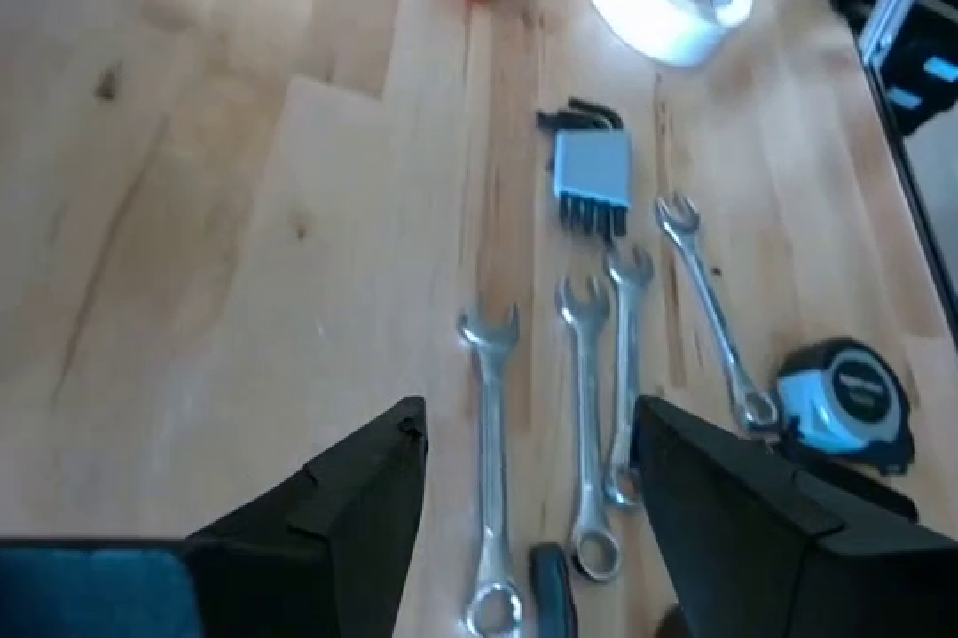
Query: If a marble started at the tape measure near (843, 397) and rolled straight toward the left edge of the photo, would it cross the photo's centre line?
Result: Yes
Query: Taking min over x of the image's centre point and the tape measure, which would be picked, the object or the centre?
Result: The centre
